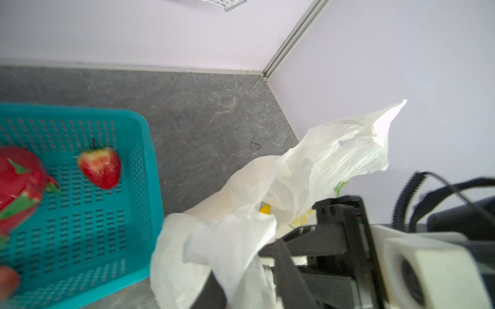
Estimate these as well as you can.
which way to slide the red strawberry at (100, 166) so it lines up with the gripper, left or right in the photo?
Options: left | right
right
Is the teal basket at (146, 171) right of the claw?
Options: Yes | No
No
